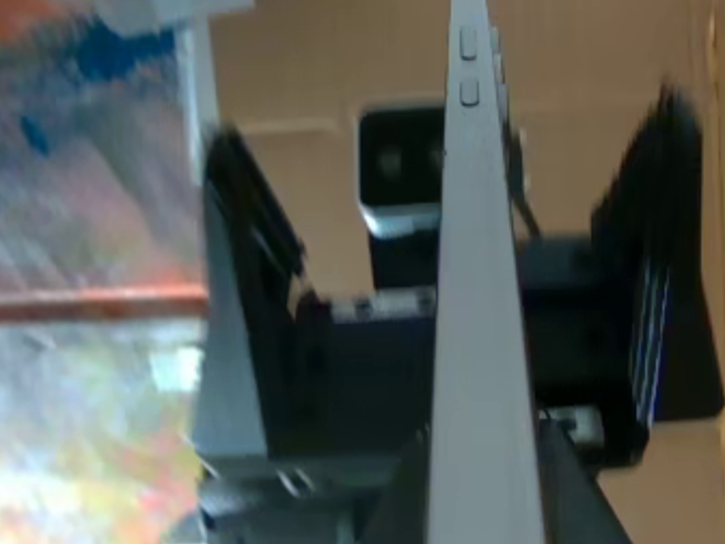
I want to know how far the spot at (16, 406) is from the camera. 982 millimetres
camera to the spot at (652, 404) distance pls 162 millimetres
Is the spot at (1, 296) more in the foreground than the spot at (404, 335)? no
